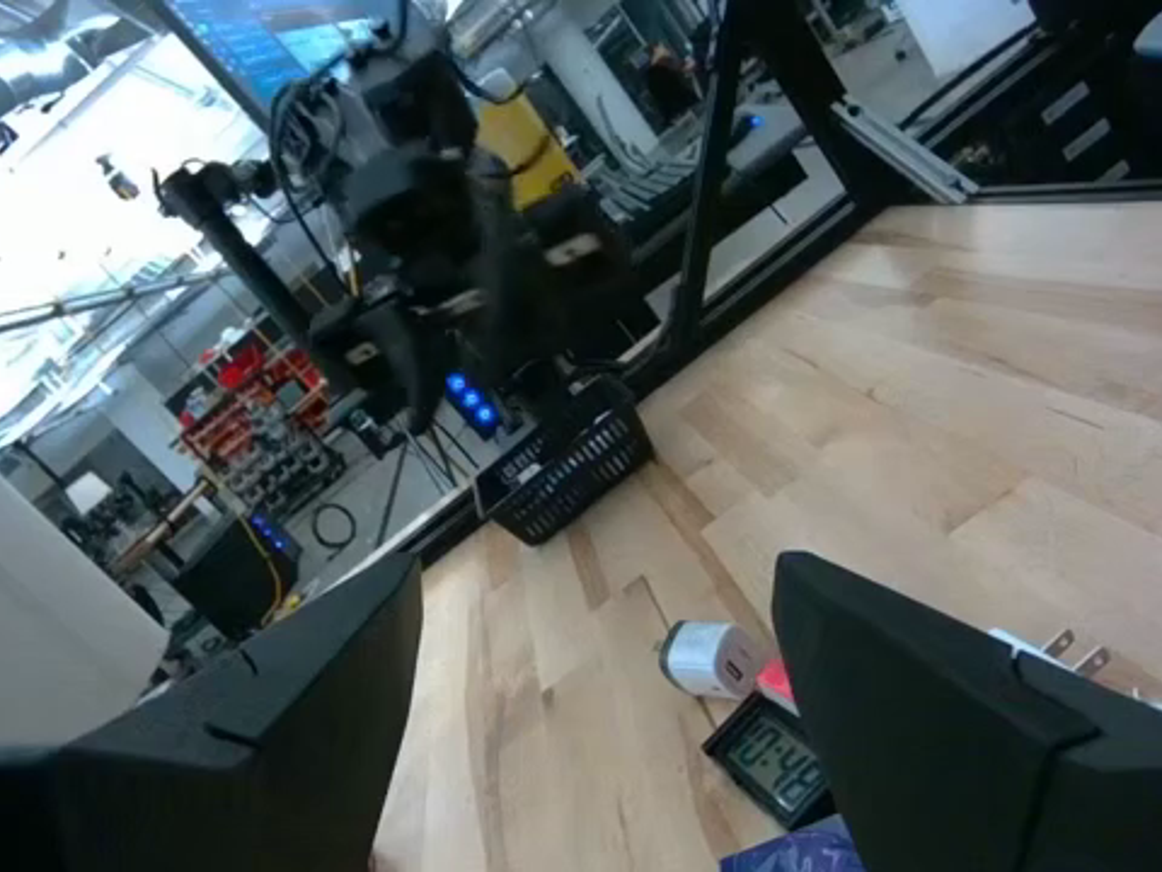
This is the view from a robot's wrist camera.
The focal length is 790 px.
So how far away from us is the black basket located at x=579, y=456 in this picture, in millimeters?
614 mm.

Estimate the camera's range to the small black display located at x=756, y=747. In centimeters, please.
30.3 cm.

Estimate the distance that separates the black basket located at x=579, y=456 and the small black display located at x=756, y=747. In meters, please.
0.332 m.

